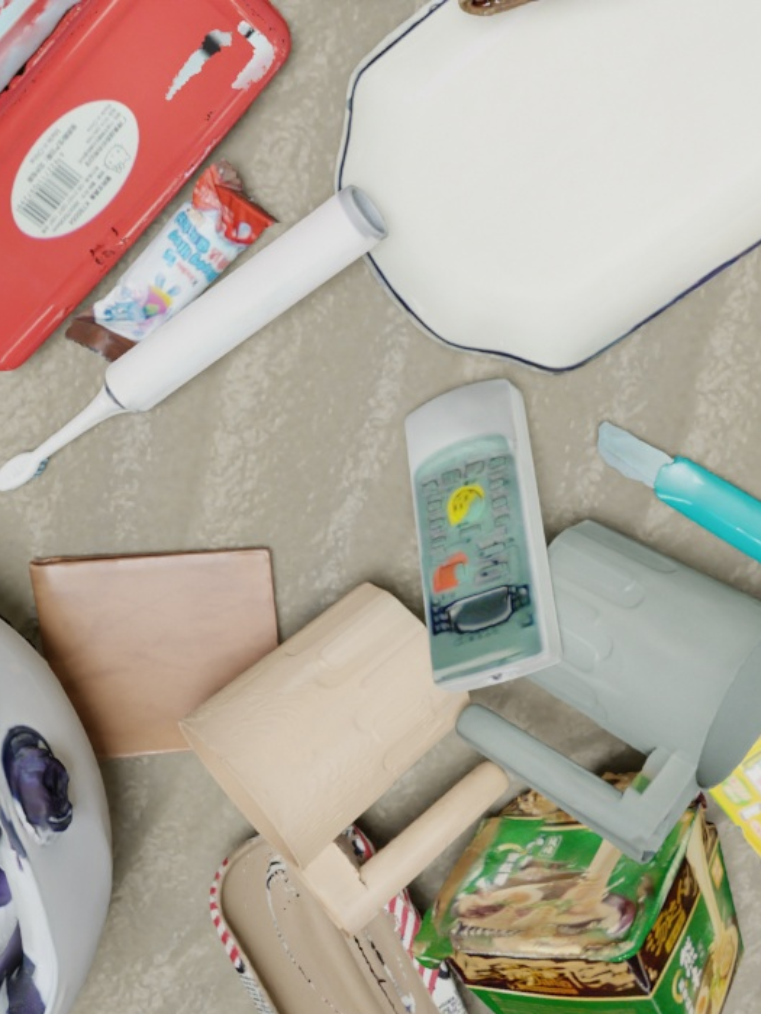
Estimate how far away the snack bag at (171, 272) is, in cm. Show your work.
Opposite edges: (74, 342), (241, 180)
True size ≈ 10.2 cm
Size in the image = √((241 - 74)² + (342 - 180)²) = 233 px
Focal length ≈ 1330 px
Depth = focal length · true size / size in the image = 1330 · 10.2 / 233 = 58.2 cm
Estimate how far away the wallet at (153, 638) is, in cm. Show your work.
Opposite edges: (39, 635), (279, 635)
True size ≈ 11.5 cm
Size in the image = 279 - 39 = 240 px
Depth = focal length · true size / size in the image = 1330 · 11.5 / 240 = 63.7 cm
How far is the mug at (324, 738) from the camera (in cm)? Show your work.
Opposite edges: (277, 646), (441, 853)
True size ≈ 11.8 cm
Size in the image = √((441 - 277)² + (853 - 646)²) = 264 px
Depth = focal length · true size / size in the image = 1330 · 11.8 / 264 = 59.4 cm
